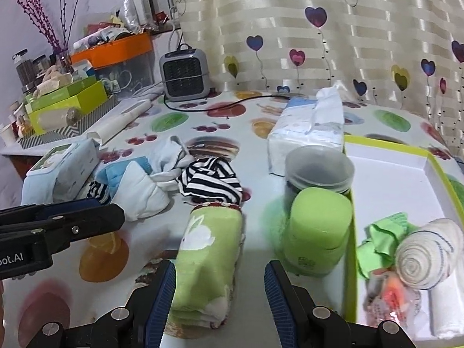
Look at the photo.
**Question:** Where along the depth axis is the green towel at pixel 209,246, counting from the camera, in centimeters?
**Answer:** Somewhere near 19.6 cm.

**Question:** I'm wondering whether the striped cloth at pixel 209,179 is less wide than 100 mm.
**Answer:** yes

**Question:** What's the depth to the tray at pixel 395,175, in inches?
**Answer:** Estimated at 10.7 in.

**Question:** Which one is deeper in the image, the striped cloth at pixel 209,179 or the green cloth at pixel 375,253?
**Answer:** The striped cloth, by depth.

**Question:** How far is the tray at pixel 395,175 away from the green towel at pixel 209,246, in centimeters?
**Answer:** It comes to 27.7 cm.

